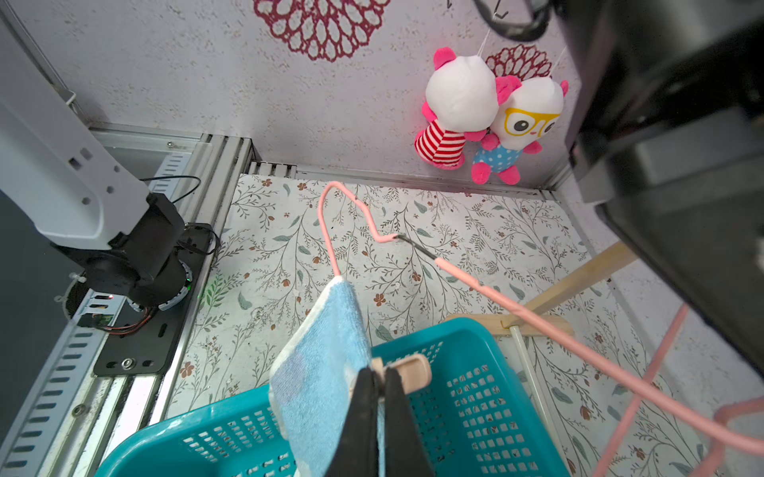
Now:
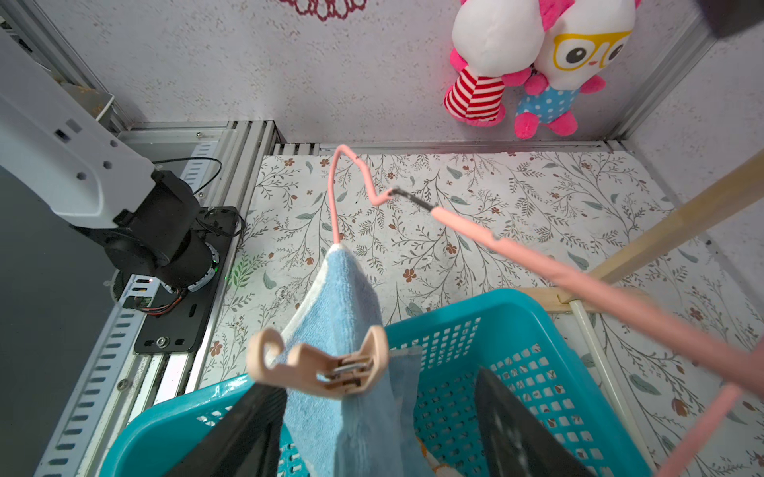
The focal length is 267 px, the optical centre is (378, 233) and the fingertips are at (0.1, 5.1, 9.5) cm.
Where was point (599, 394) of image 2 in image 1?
[530, 405]
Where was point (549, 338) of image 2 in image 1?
[495, 359]
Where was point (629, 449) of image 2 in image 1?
[550, 449]
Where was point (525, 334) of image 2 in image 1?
[477, 356]
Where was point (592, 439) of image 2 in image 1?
[524, 440]
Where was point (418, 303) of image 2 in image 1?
[386, 326]
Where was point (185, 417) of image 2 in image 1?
[173, 439]
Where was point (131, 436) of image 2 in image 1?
[118, 459]
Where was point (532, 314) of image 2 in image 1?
[482, 339]
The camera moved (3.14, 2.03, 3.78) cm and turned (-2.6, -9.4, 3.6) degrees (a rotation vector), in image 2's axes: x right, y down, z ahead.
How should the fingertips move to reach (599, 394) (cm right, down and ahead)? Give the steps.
In image 1: (530, 405)
Lens distortion: small
Without the rotation = (530, 405) rotated by (2.6, 9.4, -3.6) degrees = (601, 396)
Shift in x = 601 - 599 = 2 px, too small to triangulate
Estimated depth ~ 20.5 cm
Right of the camera ~ 17.0 cm
Down from the camera ~ 11.6 cm
Offset = (right, down, depth) - fingertips = (17.0, 11.6, 20.5) - (0.1, 5.1, 9.5) = (16.9, 6.5, 11.0) cm
Between the fingers? no
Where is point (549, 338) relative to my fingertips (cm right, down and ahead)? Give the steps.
In image 1: (495, 359)
Lens distortion: small
Without the rotation = (495, 359) rotated by (2.6, 9.4, -3.6) degrees = (557, 346)
Shift in x = 557 - 549 = 8 px, too small to triangulate
Estimated depth ~ 22.9 cm
Right of the camera ~ 14.6 cm
Down from the camera ~ 8.4 cm
Offset = (right, down, depth) - fingertips = (14.6, 8.4, 22.9) - (0.1, 5.1, 9.5) = (14.5, 3.3, 13.4) cm
Between the fingers? no
